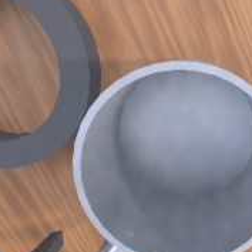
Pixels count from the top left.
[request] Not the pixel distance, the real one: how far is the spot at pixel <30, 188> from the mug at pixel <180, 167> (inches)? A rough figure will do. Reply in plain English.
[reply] Straight-line distance, the spot at pixel <30, 188> to the mug at pixel <180, 167>: 4 inches.
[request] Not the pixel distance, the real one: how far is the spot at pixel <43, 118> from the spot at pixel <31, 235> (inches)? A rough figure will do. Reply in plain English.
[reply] Straight-line distance, the spot at pixel <43, 118> to the spot at pixel <31, 235>: 3 inches.
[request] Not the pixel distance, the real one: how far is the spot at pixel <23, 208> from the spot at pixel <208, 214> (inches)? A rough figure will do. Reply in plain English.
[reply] Straight-line distance, the spot at pixel <23, 208> to the spot at pixel <208, 214>: 5 inches.
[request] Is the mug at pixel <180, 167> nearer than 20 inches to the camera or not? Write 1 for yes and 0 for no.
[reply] 1
